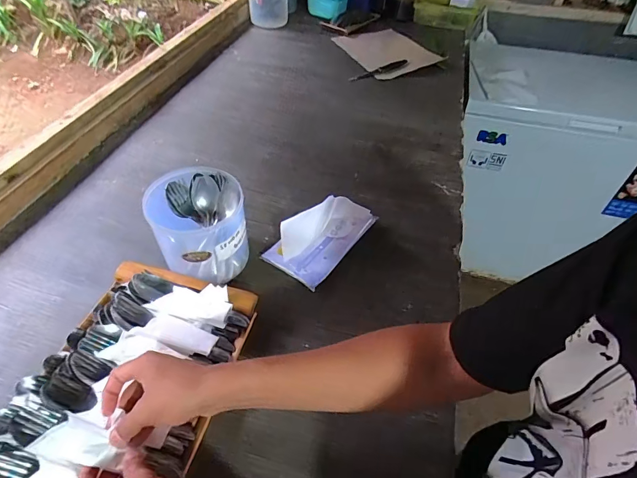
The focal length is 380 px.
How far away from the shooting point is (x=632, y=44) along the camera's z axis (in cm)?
142.1

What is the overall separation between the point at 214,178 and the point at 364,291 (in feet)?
0.97

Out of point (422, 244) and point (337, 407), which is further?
point (422, 244)

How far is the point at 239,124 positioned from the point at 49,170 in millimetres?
415

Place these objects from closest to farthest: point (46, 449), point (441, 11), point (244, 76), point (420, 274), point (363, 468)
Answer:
point (46, 449)
point (363, 468)
point (420, 274)
point (244, 76)
point (441, 11)

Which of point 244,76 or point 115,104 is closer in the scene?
point 115,104

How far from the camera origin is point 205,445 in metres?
0.46

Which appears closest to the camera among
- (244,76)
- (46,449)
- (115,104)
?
(46,449)

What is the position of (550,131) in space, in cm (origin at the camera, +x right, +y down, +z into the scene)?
(78.8, -36.5, 130.2)

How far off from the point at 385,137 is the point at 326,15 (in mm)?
809

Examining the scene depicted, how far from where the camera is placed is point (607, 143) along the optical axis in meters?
1.30

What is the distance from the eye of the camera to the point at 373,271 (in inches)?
25.03

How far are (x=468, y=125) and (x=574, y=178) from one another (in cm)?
45.2

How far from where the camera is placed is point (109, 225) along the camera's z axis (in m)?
0.71

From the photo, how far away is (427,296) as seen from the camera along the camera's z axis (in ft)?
2.02

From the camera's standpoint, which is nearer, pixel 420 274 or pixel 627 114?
pixel 420 274

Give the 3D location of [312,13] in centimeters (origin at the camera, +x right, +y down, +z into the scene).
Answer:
(-2.4, -85.7, 146.1)

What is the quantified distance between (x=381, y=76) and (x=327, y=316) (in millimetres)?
850

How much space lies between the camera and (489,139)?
134.7 centimetres

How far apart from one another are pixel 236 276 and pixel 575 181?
52.77 inches

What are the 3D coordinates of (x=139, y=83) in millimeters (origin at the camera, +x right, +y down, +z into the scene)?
(-452, -391, 968)

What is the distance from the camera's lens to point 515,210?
1.52 meters

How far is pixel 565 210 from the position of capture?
1.46m
